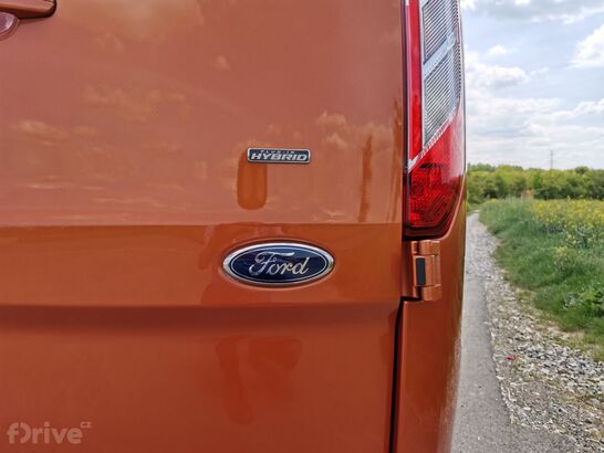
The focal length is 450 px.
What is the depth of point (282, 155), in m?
0.63
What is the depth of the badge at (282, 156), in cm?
62.9
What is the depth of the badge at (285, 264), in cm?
62.4
